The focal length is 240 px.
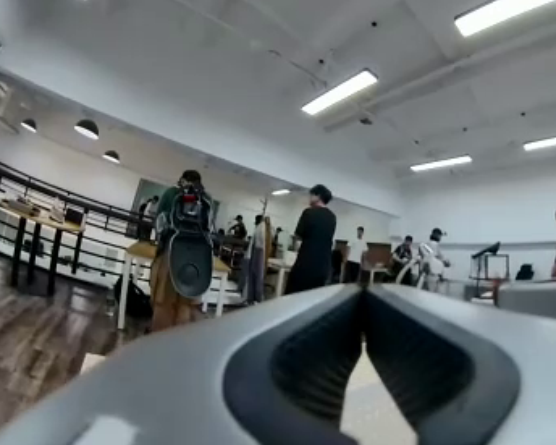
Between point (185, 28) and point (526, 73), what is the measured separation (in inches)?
190.22

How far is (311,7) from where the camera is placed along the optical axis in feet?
6.806

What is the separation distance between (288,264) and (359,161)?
8.502 ft

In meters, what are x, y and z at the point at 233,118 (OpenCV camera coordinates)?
(-0.749, -1.558, 3.654)

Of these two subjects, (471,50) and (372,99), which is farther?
(372,99)

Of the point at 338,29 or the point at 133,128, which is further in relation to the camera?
the point at 133,128

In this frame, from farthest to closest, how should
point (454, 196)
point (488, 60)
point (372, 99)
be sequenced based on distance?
point (454, 196) > point (372, 99) > point (488, 60)

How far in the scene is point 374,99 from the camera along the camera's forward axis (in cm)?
306.4

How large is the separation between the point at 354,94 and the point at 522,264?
4323 mm

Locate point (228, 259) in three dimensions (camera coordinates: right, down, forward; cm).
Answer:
(-111.4, 84.3, 581.5)

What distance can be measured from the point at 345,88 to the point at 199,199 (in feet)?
5.793

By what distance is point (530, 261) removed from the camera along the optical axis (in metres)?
2.905

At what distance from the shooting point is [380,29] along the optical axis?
80.15 inches

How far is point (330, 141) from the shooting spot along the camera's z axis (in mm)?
4459

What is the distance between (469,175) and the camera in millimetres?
3934

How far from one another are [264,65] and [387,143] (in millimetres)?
2754

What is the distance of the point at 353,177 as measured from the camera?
473.4 cm

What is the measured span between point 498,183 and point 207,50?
19.187 feet

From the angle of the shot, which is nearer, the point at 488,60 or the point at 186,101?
the point at 488,60

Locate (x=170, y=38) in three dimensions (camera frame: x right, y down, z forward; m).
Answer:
(-1.828, -2.618, 3.091)

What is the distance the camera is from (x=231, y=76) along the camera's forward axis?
11.725 ft

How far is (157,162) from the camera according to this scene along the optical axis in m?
6.314

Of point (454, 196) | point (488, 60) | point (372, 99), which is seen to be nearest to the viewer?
point (488, 60)
